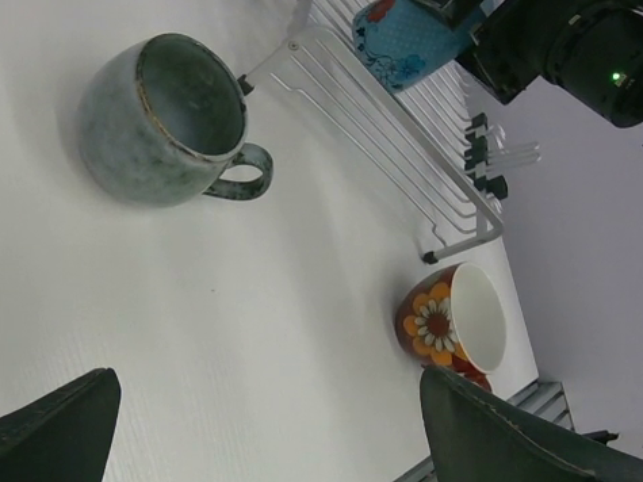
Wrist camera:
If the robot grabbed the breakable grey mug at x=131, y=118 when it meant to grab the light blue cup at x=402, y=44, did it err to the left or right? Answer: left
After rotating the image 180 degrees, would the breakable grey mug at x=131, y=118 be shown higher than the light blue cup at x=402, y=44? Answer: yes
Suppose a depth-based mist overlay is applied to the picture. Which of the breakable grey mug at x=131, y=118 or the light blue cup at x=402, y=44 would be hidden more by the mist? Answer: the light blue cup
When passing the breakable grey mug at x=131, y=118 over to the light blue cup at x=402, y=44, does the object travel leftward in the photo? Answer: no
